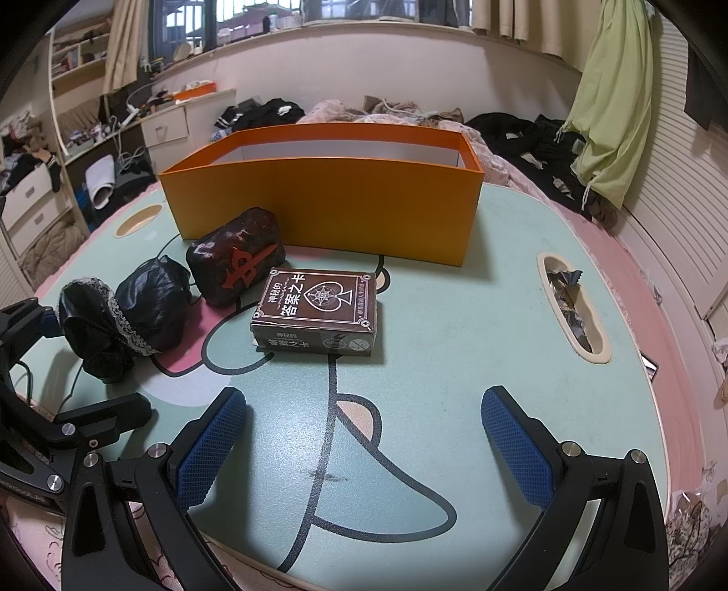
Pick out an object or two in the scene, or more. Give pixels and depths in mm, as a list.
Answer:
- brown card box (319, 309): 134 mm
- open orange box (328, 214): 182 mm
- mint-green lap table (455, 346): 143 mm

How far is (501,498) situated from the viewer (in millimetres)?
91

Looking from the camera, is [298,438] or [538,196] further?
[538,196]

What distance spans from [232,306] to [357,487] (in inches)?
5.23

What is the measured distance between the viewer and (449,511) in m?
0.09

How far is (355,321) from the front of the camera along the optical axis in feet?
0.42

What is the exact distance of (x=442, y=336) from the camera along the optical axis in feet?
0.48

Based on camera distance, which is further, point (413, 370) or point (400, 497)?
point (413, 370)

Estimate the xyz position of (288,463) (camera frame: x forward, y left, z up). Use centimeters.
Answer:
(10.7, 3.0, -6.5)

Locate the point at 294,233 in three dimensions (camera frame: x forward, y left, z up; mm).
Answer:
(201, 48, 62)

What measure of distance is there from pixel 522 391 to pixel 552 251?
0.513 ft

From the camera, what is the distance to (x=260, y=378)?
0.442 feet

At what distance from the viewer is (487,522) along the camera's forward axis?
0.09 metres

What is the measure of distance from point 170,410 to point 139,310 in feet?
0.19

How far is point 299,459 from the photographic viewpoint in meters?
0.11

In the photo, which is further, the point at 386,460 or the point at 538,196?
the point at 538,196

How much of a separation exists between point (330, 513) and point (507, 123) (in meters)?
1.34

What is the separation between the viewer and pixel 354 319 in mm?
130
